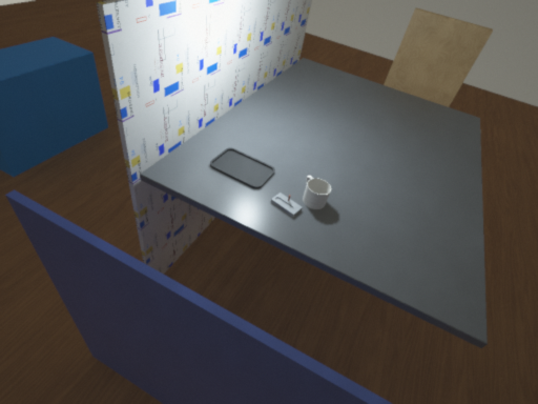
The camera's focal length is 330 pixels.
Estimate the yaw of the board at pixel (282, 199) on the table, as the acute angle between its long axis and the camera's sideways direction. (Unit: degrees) 40
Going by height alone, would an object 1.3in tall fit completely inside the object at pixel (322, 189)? yes
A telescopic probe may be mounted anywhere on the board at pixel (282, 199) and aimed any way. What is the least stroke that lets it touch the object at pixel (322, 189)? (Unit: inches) 1.2
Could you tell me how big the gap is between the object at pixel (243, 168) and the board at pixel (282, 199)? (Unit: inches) 2.7
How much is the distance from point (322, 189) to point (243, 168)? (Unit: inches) 11.8
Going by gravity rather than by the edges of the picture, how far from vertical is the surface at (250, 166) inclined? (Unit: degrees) 89
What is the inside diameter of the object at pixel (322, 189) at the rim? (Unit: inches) 3.1
